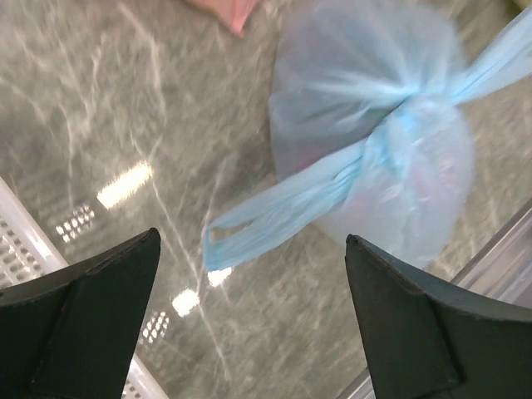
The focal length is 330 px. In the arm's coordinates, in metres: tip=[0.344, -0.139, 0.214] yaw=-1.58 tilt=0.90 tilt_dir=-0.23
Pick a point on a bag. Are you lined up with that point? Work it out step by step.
Bag: at (371, 141)
Going straight down, the gripper lands at: (221, 222)
Error right in the picture ≈ 0.111 m
Error up in the picture ≈ 0.063 m
Picture right, in the arm's axes = (cos(yaw), sin(yaw)) = (cos(-1.58), sin(-1.58)) = (-0.009, -1.000)
Picture up, in the arm's axes = (-sin(yaw), cos(yaw)) = (1.000, -0.009)
Move = error right * picture right + error up * picture up = 0.111 * (-0.009, -1.000) + 0.063 * (1.000, -0.009) = (0.062, -0.112) m
Goal = tip + move = (0.344, -0.139) + (0.062, -0.112) = (0.406, -0.251) m
Distance to move = sqrt(0.062^2 + (-0.112)^2) = 0.128 m
Lined up (within 0.02 m)? 0.128 >= 0.02, so no
